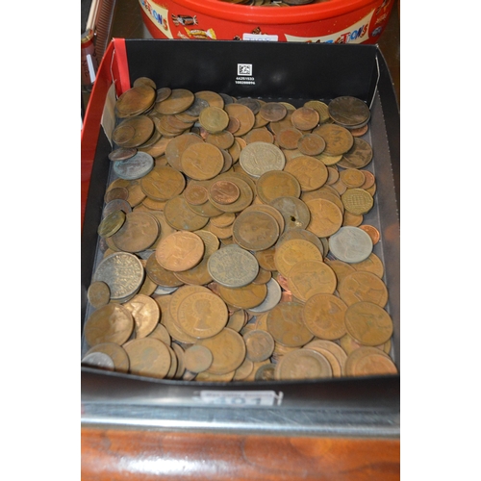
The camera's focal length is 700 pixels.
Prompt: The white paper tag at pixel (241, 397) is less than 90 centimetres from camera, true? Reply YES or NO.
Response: YES

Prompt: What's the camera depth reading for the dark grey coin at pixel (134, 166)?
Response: approx. 47.8 centimetres

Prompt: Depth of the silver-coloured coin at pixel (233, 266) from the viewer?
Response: approx. 43.7 centimetres

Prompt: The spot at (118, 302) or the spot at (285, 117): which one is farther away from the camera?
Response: the spot at (285, 117)

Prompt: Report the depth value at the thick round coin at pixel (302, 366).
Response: approx. 40.7 centimetres

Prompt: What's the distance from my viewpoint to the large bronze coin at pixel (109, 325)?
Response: approx. 41.8 centimetres

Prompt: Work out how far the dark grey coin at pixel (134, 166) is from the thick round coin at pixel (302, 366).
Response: approx. 17.9 centimetres

